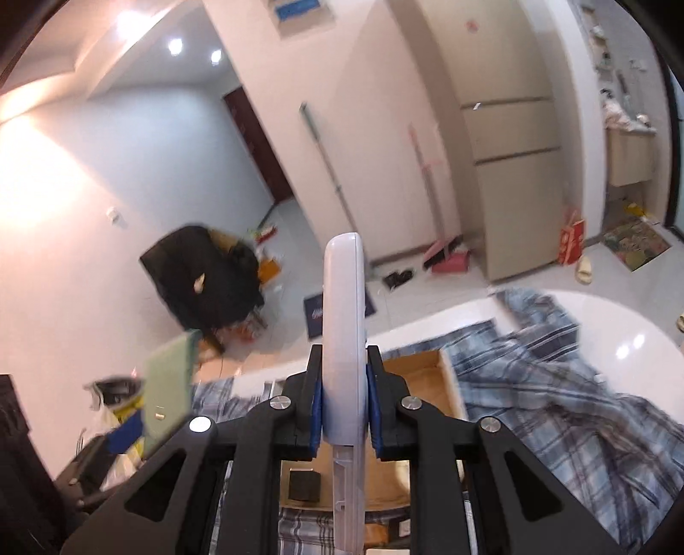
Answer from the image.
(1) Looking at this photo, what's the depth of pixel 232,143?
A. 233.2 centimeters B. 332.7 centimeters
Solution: B
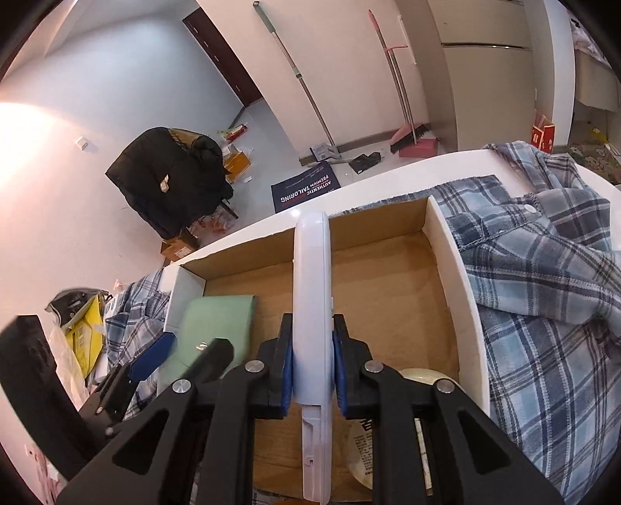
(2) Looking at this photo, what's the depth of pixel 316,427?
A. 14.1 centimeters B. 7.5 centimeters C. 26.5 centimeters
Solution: B
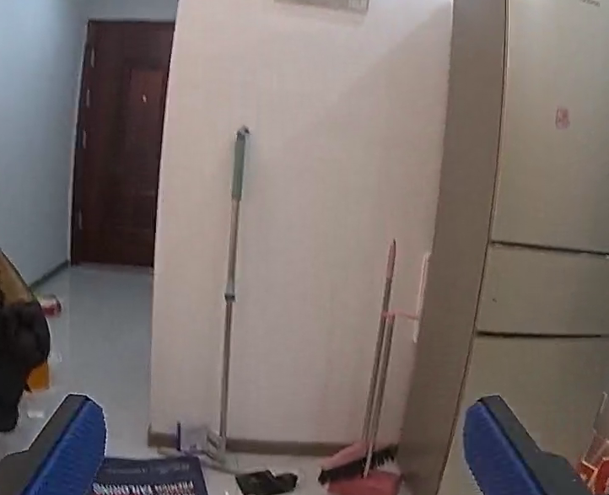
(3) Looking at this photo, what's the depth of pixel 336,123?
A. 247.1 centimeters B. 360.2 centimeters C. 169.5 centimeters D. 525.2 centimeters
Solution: C
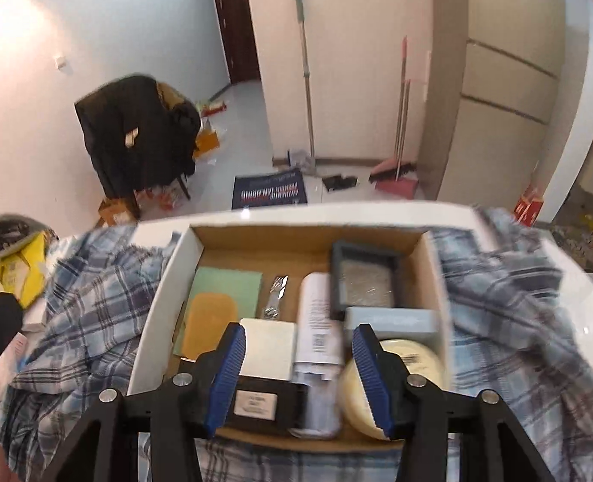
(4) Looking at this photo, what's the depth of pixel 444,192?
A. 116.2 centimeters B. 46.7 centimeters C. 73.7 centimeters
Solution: A
